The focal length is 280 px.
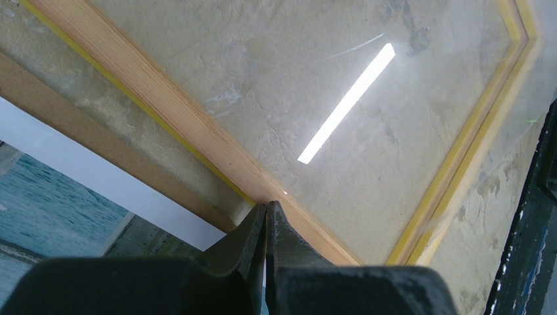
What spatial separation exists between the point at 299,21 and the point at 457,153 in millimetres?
193

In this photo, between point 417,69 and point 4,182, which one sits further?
point 417,69

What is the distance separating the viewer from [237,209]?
161mm

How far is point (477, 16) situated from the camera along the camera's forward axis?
27.0 cm

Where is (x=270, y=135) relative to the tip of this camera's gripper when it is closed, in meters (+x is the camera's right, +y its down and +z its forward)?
(0.000, -0.040, 0.021)

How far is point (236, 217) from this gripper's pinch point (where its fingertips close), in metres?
0.024

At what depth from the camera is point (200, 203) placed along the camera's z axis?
14.8 centimetres

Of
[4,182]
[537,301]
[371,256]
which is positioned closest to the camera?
[4,182]

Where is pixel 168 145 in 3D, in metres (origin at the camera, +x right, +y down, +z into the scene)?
(-0.058, -0.008, 0.142)

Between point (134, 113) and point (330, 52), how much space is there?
0.126 metres

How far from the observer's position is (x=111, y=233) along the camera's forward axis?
0.420 feet

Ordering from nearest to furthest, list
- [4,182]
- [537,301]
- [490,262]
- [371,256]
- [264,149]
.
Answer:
1. [4,182]
2. [264,149]
3. [371,256]
4. [490,262]
5. [537,301]

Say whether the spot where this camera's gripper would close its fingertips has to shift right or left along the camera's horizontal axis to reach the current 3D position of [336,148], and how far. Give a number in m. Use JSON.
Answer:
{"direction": "right", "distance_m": 0.045}

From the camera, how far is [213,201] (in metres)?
0.155

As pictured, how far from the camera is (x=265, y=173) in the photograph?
0.549 feet

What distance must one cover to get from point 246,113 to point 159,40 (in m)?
0.057

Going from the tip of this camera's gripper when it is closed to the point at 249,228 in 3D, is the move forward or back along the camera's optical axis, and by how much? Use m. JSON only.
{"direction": "back", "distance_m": 0.046}

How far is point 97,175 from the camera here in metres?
0.124

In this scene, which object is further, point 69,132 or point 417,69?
point 417,69

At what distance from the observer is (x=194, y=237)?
146mm

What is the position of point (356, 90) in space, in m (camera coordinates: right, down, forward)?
(0.052, -0.050, 0.200)

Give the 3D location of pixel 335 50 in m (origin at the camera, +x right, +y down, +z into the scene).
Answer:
(0.036, -0.074, 0.190)

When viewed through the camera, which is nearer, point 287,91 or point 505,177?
point 287,91

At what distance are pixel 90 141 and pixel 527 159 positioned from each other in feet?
1.426

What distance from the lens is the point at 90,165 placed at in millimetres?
122

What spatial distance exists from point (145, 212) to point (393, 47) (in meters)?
0.205

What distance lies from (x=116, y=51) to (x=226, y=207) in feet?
0.303
